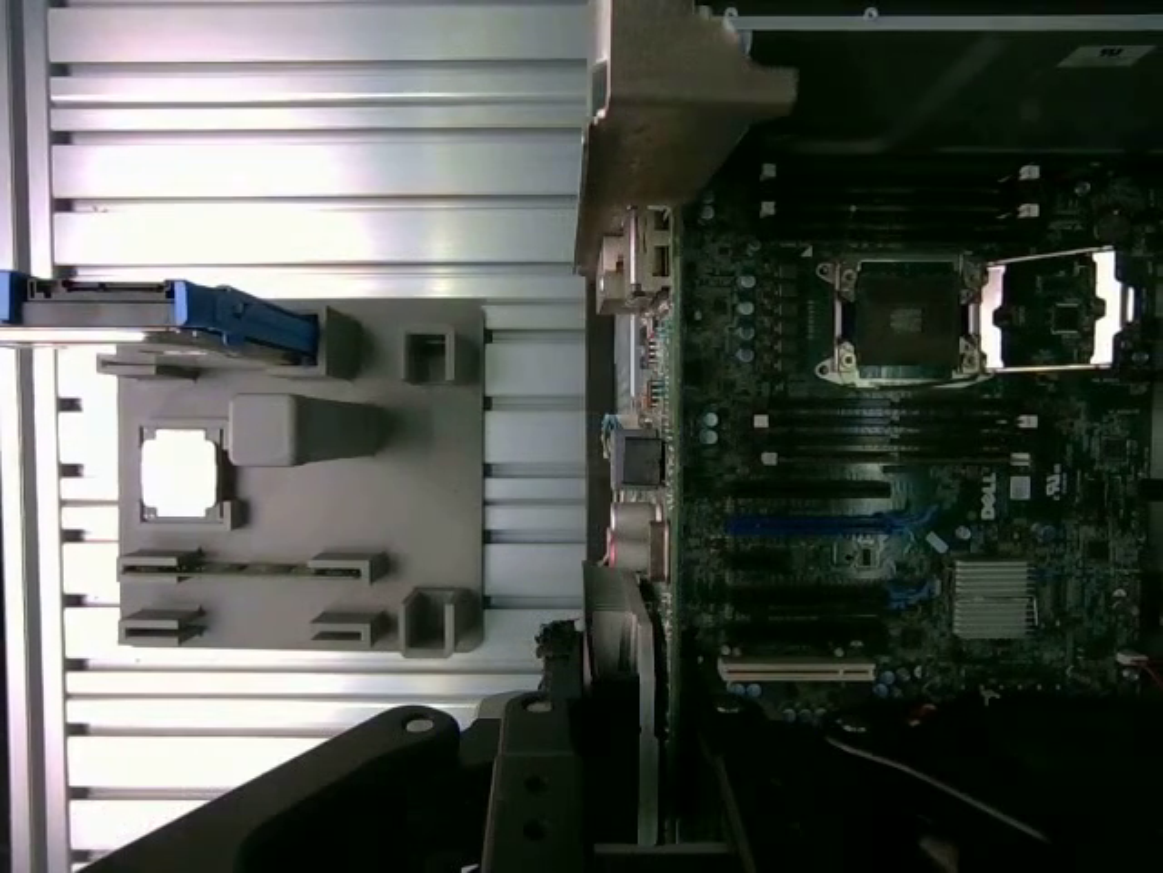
> Not the length, the width: how wide is the square processor chip at column 905, row 301? In cm, please. No need to be exact.
approximately 6 centimetres
